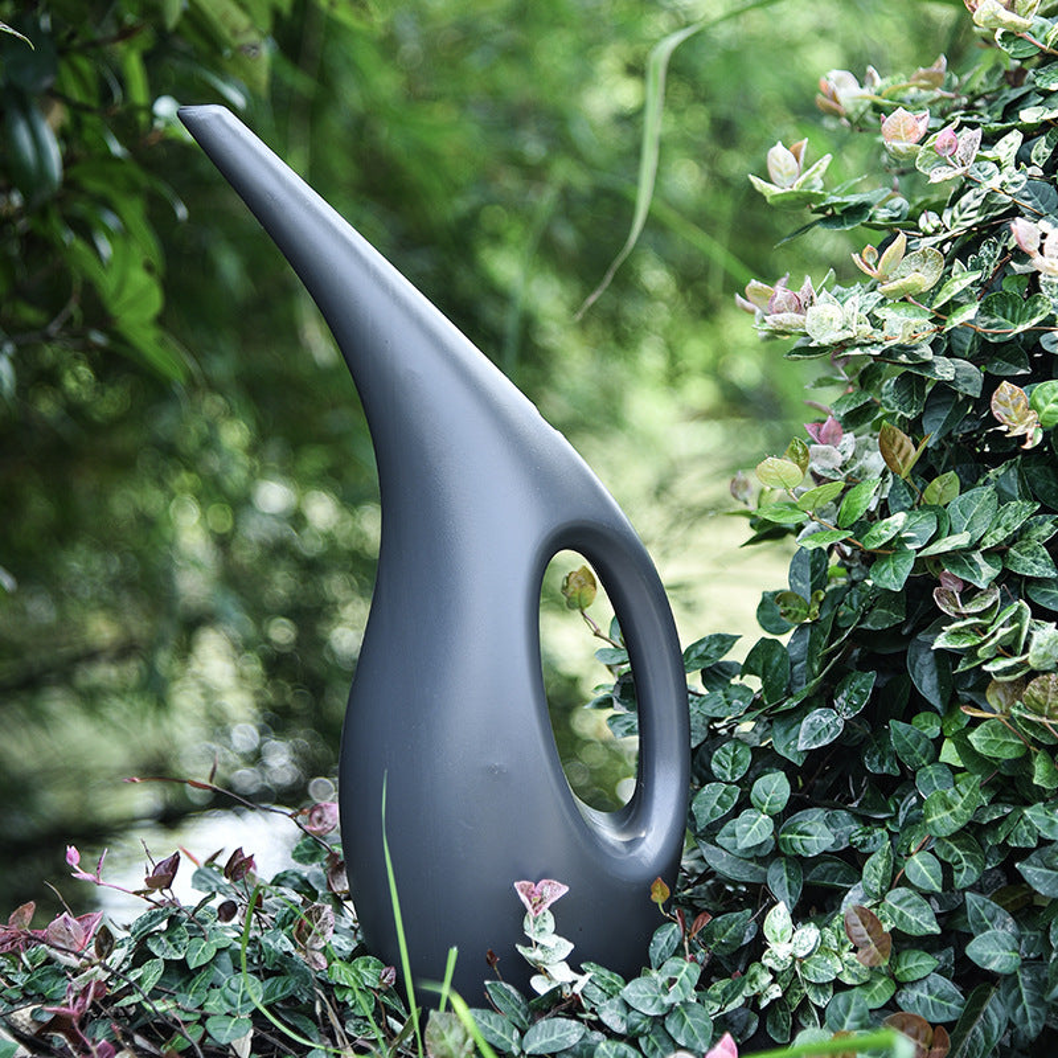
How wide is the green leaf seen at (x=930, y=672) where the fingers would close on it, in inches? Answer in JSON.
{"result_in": 0.7}

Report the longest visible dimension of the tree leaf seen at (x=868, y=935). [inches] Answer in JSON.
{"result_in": 1.0}

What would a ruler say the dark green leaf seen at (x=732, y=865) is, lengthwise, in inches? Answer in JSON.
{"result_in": 1.2}

